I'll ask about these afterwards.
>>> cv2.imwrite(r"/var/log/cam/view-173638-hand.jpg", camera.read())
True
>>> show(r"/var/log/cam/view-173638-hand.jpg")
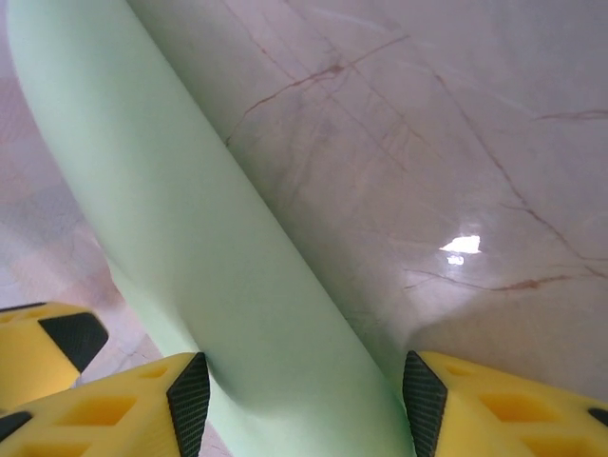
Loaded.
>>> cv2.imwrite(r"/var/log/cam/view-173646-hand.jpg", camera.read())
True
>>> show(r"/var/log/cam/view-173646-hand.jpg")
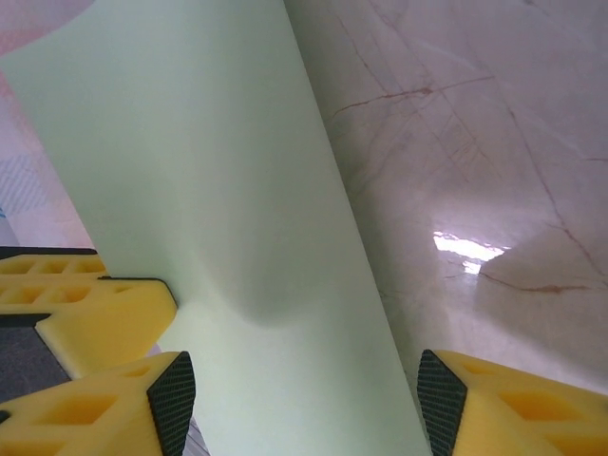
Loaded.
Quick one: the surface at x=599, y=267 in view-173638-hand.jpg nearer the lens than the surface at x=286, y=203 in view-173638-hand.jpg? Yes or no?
yes
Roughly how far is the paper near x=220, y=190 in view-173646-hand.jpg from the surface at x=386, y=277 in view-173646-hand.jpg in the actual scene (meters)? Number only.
0.057
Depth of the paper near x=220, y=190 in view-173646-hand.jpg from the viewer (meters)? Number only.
0.100
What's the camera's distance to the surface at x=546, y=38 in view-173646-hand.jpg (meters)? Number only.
0.068
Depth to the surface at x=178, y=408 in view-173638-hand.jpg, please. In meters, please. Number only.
0.074
